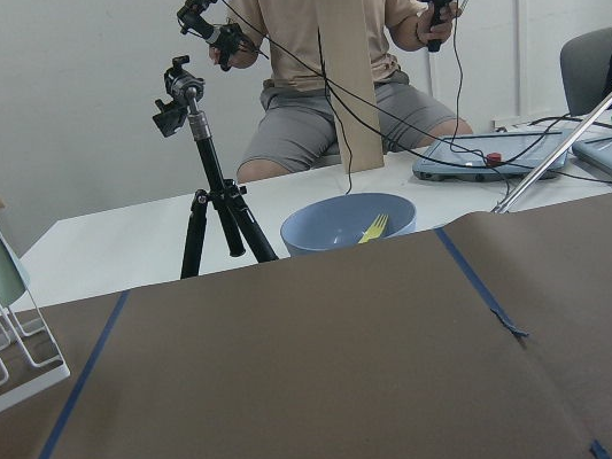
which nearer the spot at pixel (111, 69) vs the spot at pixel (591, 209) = The spot at pixel (591, 209)
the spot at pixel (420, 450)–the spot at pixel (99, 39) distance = 90 inches
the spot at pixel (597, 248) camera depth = 22 inches
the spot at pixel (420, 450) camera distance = 14 inches
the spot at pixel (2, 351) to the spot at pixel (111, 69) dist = 76 inches
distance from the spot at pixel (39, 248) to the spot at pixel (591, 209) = 42 inches
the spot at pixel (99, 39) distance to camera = 88 inches
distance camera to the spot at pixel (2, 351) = 23 inches
